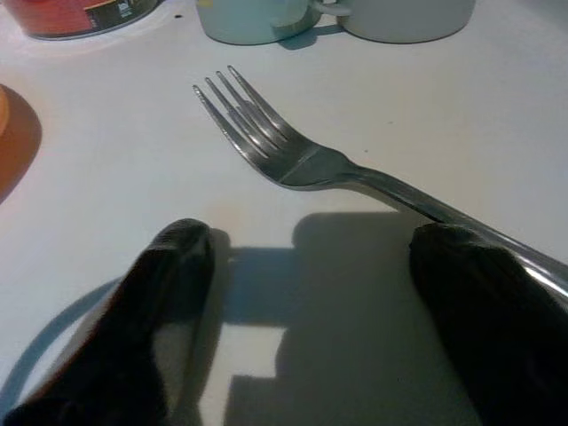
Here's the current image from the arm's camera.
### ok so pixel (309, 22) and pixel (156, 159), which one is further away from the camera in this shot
pixel (309, 22)

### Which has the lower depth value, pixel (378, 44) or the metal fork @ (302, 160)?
metal fork @ (302, 160)

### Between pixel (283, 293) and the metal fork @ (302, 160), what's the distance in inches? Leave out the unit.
2.1

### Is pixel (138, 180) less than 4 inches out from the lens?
no

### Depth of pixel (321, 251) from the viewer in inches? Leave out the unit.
4.3

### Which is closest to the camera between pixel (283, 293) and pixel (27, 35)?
pixel (283, 293)

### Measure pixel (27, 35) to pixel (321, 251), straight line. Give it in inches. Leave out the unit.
11.1

